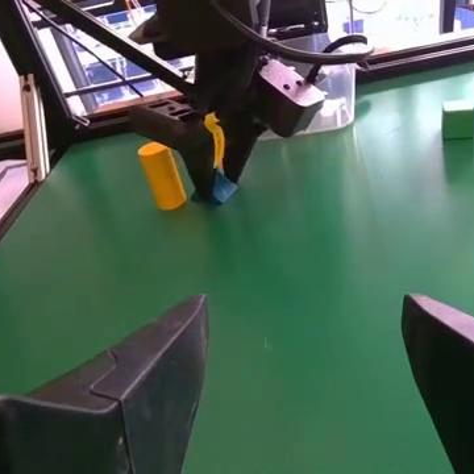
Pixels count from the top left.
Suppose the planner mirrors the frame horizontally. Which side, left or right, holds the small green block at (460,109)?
left

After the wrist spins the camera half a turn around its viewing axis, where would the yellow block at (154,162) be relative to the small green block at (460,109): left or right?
right

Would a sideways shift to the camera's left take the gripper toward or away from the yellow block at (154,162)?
toward

